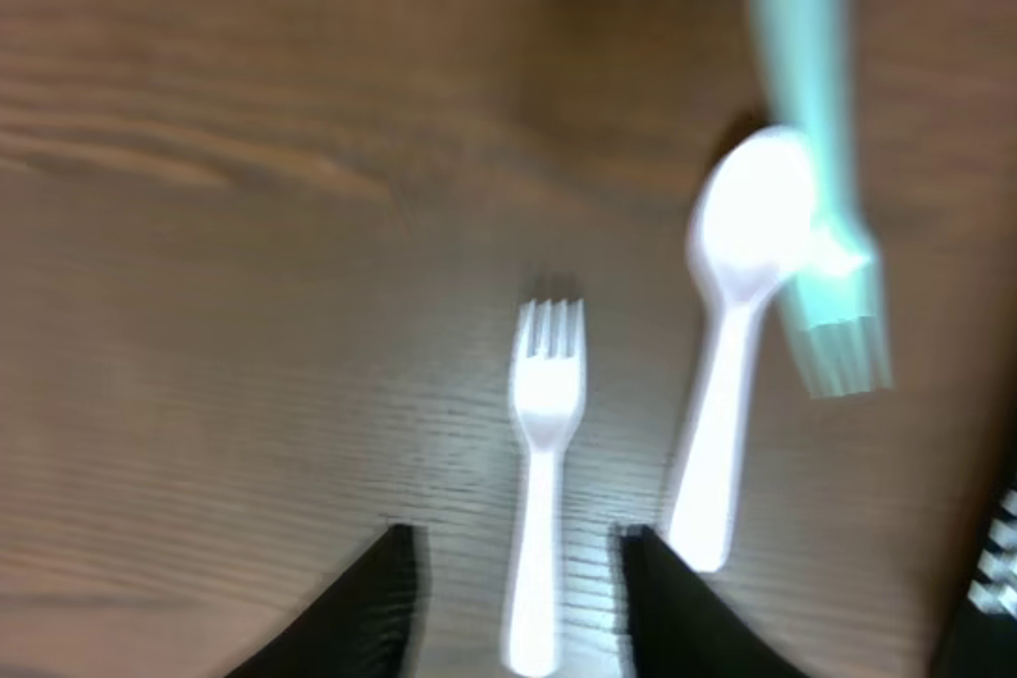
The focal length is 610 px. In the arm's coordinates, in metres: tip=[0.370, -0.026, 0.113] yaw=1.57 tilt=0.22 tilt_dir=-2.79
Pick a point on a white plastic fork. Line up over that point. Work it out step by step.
White plastic fork: at (548, 347)
Where the gripper would land: (537, 344)
Gap right in the image ≈ 0.004 m
Gap up in the image ≈ -0.001 m
Image right, in the arm's axes = (cos(yaw), sin(yaw)) = (cos(1.57), sin(1.57)) = (0.001, 1.000)
Image up, in the arm's axes = (-sin(yaw), cos(yaw)) = (-1.000, 0.001)
Move = gap right × image right + gap up × image up = 0.004 × (0.001, 1.000) + (-0.001) × (-1.000, 0.001) = (0.001, 0.004) m
New position = tip + move = (0.370, -0.026) + (0.001, 0.004) = (0.371, -0.022) m
Length of the move = √(0.001² + 0.004²) = 0.004 m
Already lined up (within 0.02 m)? 0.004 < 0.02, so yes
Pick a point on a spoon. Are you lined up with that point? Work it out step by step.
Spoon: at (758, 200)
Where the gripper would land: (537, 344)
Gap right in the image ≈ 0.070 m
Gap up in the image ≈ 0.052 m
Image right, in the arm's axes = (cos(yaw), sin(yaw)) = (cos(1.57), sin(1.57)) = (0.001, 1.000)
Image up, in the arm's axes = (-sin(yaw), cos(yaw)) = (-1.000, 0.001)
Move = gap right × image right + gap up × image up = 0.070 × (0.001, 1.000) + 0.052 × (-1.000, 0.001) = (-0.052, 0.070) m
New position = tip + move = (0.370, -0.026) + (-0.052, 0.070) = (0.318, 0.044) m
Length of the move = √((-0.052)² + 0.070²) = 0.087 m
Lined up (within 0.02 m)? 0.087 ≥ 0.02, so no
